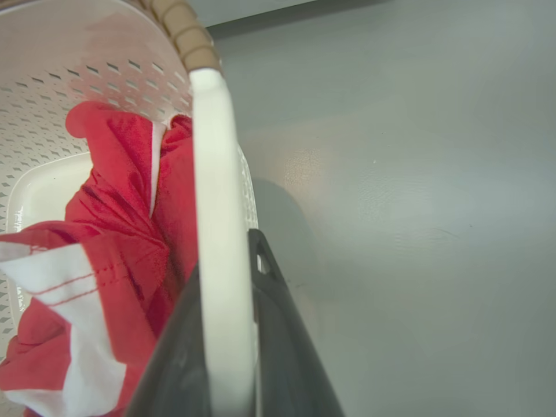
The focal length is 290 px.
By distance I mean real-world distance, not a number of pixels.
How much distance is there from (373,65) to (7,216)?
338 millimetres

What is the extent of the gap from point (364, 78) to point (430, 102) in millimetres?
49

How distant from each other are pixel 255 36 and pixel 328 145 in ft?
0.352

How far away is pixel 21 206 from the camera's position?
0.243 meters

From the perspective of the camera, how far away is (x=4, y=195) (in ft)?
0.767

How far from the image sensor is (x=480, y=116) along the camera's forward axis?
217 millimetres

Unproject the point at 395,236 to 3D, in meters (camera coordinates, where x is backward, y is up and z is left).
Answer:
(-0.209, -0.020, -0.082)

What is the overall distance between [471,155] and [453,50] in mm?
77

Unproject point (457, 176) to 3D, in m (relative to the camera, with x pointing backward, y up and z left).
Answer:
(-0.212, 0.021, -0.124)

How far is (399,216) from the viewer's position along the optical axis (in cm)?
21.0

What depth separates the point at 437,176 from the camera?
0.696ft

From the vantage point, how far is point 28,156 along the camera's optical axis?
231mm

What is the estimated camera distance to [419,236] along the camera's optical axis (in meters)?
0.209

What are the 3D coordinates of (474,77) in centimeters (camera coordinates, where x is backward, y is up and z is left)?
(-21.9, 9.2, -13.7)

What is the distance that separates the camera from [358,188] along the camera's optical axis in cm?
21.5

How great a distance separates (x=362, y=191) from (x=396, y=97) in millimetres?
71

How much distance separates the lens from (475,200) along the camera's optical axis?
210mm
